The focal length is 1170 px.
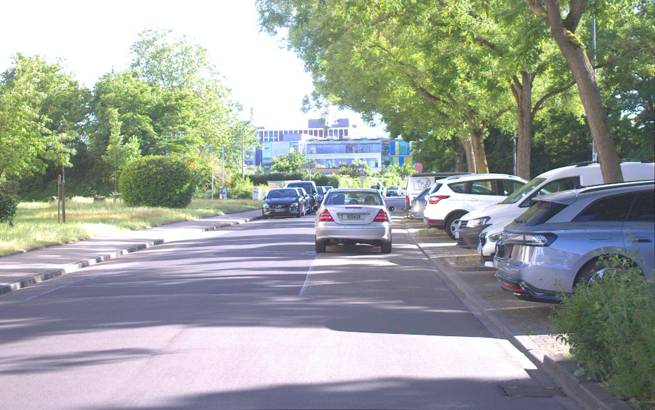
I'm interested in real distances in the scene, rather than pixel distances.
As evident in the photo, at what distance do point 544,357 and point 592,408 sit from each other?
9.19 feet

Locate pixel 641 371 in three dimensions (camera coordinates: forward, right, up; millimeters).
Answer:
(8002, 2168, -1157)

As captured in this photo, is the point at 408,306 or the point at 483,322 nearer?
the point at 483,322

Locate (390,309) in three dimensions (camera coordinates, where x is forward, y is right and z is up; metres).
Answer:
(15.55, 0.86, -1.43)

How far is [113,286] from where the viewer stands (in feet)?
64.1

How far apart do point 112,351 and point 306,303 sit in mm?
5040

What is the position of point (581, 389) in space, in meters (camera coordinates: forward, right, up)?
(8.95, 1.96, -1.43)

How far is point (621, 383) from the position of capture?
825 centimetres

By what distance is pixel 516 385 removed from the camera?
9.78 m

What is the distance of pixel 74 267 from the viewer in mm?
23728

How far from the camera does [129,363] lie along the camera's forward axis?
10.5 meters

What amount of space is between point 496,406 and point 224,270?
14035 mm

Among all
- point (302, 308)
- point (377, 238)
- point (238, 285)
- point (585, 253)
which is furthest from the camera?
point (377, 238)

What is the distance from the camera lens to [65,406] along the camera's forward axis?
844 centimetres

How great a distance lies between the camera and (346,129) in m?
56.4

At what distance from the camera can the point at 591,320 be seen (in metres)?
9.49

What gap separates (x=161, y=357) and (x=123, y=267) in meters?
13.8

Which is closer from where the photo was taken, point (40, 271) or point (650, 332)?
point (650, 332)

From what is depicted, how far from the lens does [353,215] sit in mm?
24470

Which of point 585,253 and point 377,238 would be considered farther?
point 377,238

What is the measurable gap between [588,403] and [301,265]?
1503 centimetres

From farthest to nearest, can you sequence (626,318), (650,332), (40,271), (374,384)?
1. (40,271)
2. (374,384)
3. (626,318)
4. (650,332)

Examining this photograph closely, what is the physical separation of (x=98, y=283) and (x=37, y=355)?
8977 millimetres
